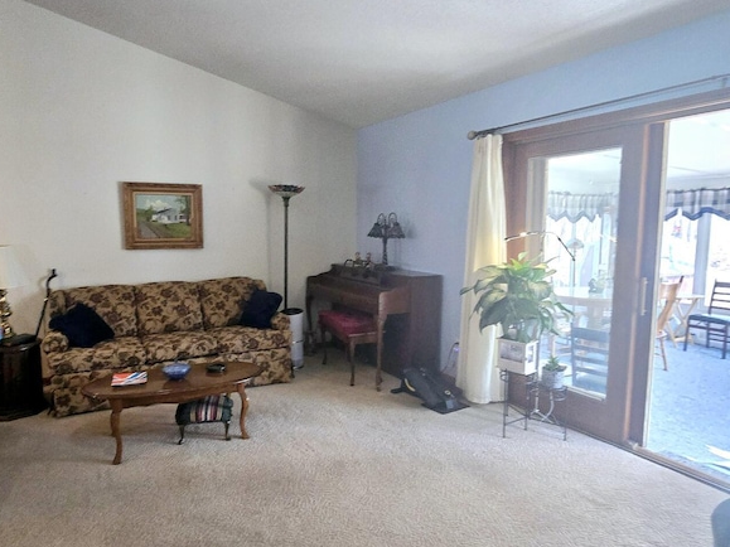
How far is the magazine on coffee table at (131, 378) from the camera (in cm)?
319.3
